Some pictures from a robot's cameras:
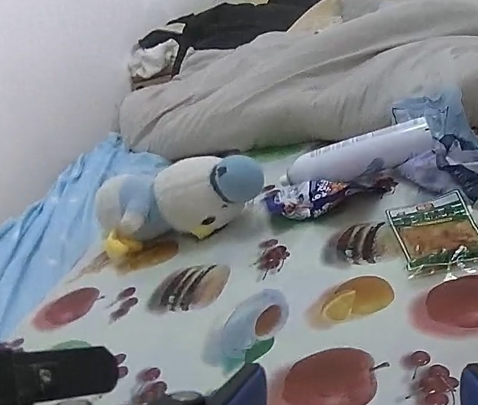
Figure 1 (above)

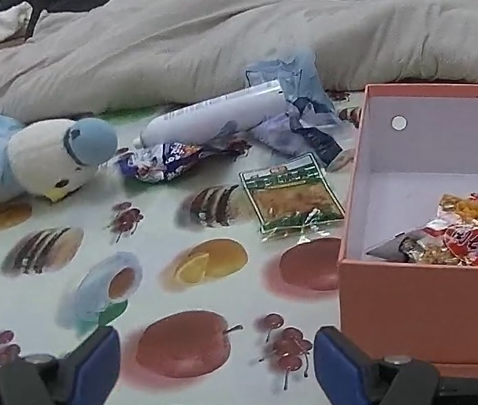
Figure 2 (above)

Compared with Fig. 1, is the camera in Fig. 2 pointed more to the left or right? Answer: right
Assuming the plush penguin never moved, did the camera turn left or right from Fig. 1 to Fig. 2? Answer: right
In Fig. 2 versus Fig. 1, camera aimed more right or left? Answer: right
